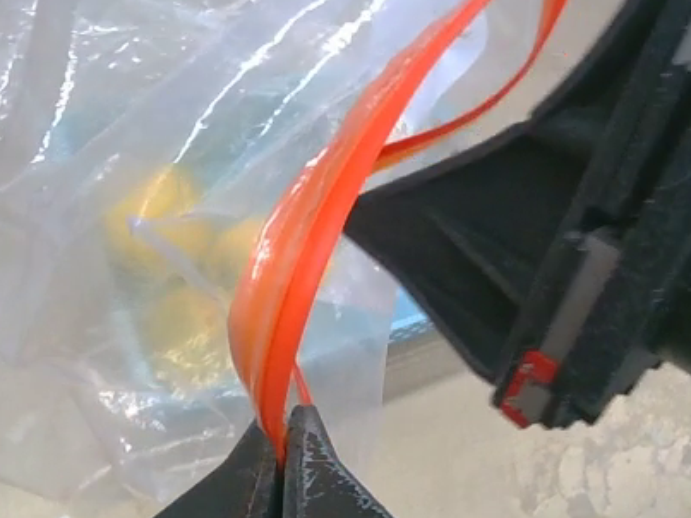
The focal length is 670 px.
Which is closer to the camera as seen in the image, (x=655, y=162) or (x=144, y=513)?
(x=655, y=162)

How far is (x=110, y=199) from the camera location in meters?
0.480

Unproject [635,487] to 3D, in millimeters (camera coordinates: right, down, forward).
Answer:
(233, 183, 527)

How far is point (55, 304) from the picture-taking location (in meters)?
0.433

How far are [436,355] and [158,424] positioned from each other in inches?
8.62

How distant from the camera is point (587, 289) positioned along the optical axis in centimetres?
13.6

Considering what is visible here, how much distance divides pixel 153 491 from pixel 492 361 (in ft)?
1.024

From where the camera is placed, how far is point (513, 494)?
49.0cm

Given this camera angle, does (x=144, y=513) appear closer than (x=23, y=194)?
Yes

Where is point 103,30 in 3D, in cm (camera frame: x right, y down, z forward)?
(-20.2, -19.1, 56.3)

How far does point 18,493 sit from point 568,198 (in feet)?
1.224

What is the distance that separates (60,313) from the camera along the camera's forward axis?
0.432 m

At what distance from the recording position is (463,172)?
0.574 ft

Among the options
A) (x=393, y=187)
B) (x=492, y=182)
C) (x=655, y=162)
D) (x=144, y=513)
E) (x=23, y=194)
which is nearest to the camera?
(x=655, y=162)

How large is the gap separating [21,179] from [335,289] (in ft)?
0.780

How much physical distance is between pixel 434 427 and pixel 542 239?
358mm

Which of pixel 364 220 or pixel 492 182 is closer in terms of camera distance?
pixel 492 182

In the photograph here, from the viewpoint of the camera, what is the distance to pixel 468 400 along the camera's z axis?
0.516 metres

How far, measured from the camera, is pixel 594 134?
144 mm

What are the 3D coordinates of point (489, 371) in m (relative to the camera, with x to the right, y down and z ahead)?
(0.037, 0.029, 0.170)

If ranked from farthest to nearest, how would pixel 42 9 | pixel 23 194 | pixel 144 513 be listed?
1. pixel 42 9
2. pixel 23 194
3. pixel 144 513

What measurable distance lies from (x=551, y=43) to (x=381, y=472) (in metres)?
0.538

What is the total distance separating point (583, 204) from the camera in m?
0.138
